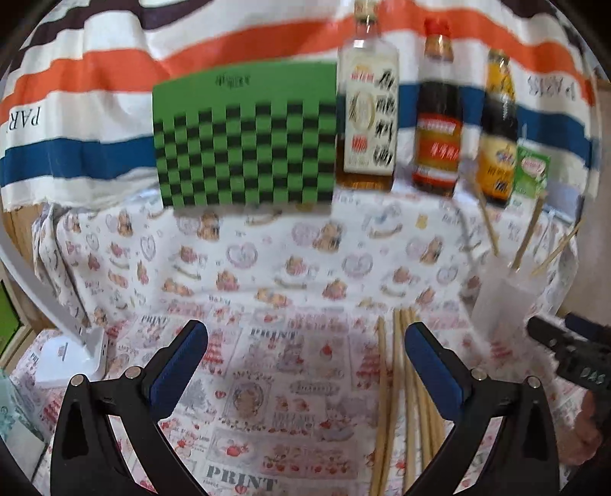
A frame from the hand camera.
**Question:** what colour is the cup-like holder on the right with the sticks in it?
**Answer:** it's white.

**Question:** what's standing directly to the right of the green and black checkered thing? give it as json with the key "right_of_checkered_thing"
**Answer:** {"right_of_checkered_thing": "a clear glass bottle with a white label"}

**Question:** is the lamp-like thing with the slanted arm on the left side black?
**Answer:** no, the thing with the slanted arm on the left is white.

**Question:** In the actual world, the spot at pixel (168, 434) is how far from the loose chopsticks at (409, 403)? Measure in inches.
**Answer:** Estimated: 8.4 inches.

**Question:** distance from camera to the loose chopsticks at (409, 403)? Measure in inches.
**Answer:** Roughly 6.5 inches.

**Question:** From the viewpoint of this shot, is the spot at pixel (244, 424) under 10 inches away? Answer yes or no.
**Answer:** Yes

